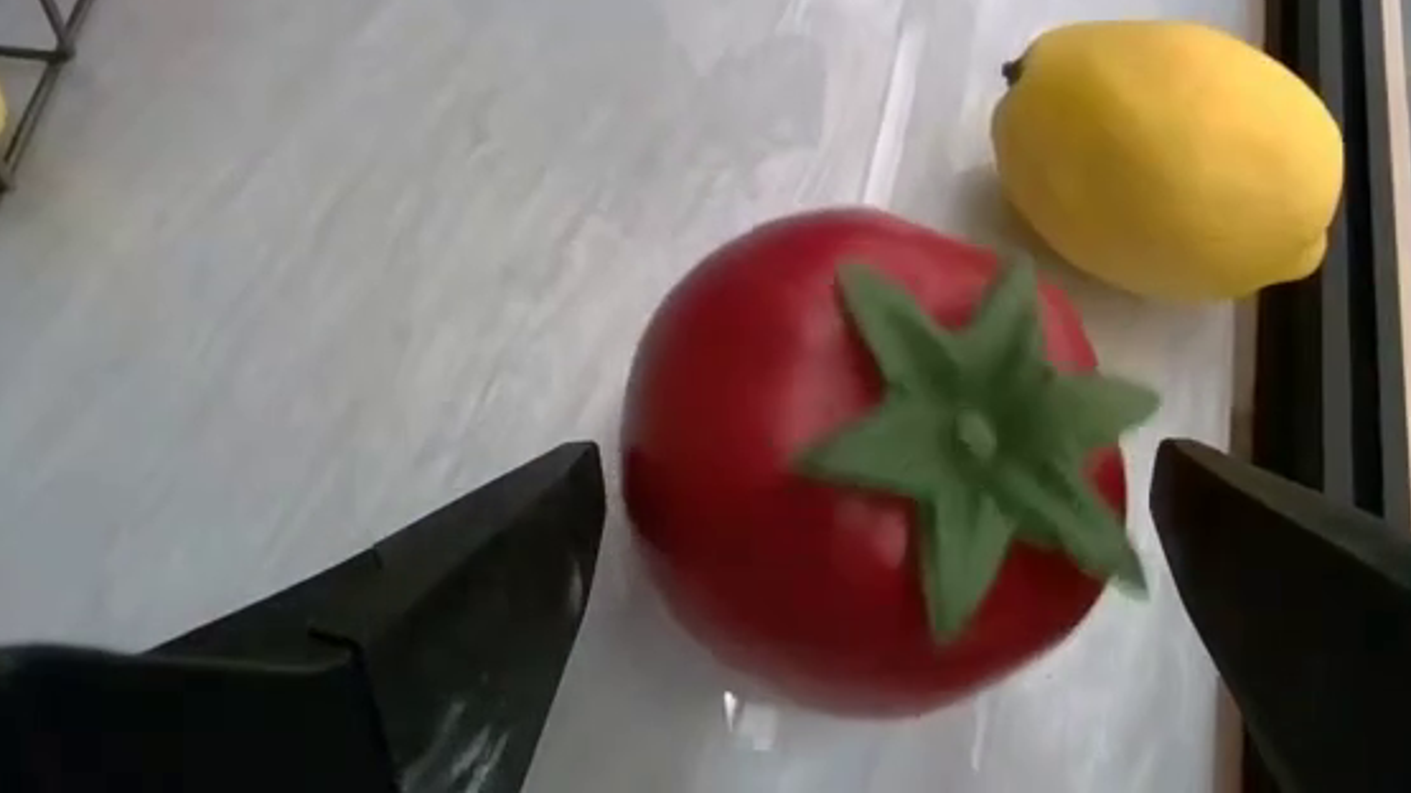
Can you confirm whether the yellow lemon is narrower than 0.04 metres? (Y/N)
N
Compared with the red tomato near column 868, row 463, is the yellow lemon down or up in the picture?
up
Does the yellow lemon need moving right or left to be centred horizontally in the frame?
left
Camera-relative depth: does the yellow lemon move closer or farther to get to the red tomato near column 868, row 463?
closer
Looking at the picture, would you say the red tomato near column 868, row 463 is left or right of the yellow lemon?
left
